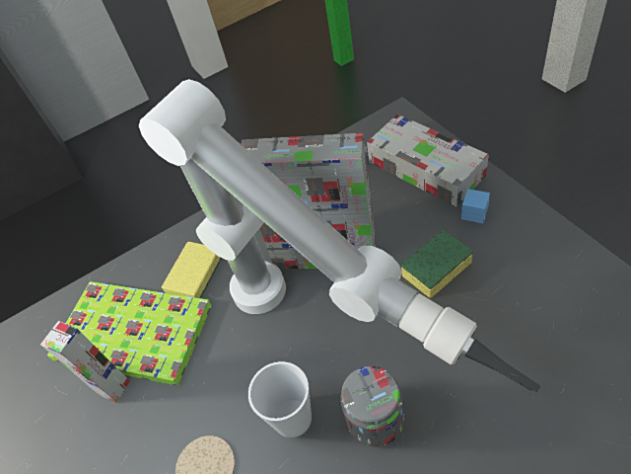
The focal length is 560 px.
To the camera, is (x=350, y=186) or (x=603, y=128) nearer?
(x=350, y=186)

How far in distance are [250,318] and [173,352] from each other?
143 millimetres

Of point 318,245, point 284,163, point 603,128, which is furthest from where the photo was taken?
point 603,128

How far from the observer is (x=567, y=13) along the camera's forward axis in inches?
75.08

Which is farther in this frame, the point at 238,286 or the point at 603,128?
the point at 603,128

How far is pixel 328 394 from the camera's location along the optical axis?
0.886 m

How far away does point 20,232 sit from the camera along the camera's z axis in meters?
2.102

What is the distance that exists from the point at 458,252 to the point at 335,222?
0.225m

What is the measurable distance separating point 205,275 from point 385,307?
0.405m

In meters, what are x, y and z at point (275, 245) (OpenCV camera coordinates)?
(-0.071, 0.015, 0.992)

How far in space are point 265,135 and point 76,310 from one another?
132.3 centimetres

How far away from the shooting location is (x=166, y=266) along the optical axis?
109.9 centimetres

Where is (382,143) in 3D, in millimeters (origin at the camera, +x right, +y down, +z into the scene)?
(134, -188, 1130)

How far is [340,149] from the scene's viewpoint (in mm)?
822

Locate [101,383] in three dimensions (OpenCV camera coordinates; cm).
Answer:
(-33.9, 23.1, 88.6)

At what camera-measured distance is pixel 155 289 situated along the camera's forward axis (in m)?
1.067

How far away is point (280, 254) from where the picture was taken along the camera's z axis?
1.012m

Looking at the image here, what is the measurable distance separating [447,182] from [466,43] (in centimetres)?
157.1

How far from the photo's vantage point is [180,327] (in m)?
0.980

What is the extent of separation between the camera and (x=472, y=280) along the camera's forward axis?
97.1 centimetres

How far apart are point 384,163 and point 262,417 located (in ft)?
1.937

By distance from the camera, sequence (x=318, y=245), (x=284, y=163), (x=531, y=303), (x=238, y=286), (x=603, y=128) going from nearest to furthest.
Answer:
(x=318, y=245) → (x=284, y=163) → (x=531, y=303) → (x=238, y=286) → (x=603, y=128)

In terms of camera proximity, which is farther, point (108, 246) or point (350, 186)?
point (108, 246)
